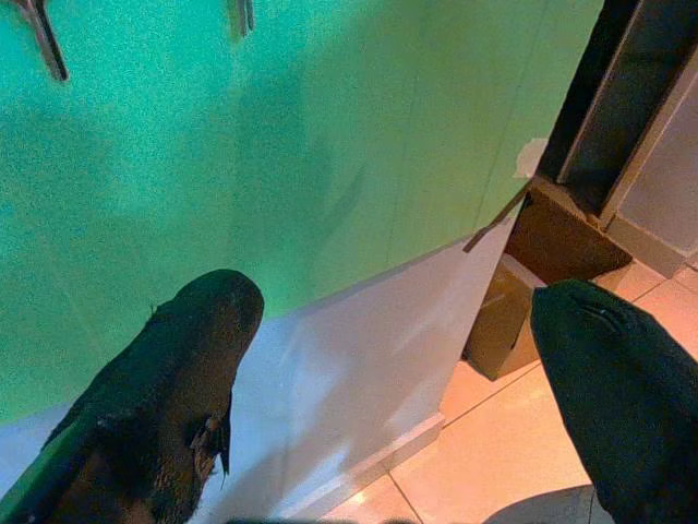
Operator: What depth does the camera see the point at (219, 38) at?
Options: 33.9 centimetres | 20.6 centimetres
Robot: 20.6 centimetres
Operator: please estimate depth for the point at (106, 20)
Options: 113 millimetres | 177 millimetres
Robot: 177 millimetres
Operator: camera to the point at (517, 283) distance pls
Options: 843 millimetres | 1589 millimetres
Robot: 843 millimetres
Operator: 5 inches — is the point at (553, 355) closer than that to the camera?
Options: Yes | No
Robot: Yes
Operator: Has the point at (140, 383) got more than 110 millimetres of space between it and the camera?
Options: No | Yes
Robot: No
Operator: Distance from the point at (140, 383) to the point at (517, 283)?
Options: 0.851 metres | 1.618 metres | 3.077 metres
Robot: 0.851 metres
